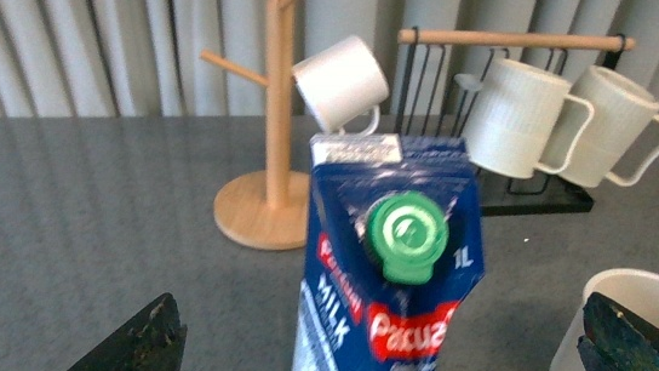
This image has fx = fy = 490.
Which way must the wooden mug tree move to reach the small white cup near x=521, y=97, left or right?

right

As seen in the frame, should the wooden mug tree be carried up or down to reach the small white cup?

up

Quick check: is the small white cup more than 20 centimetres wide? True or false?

false

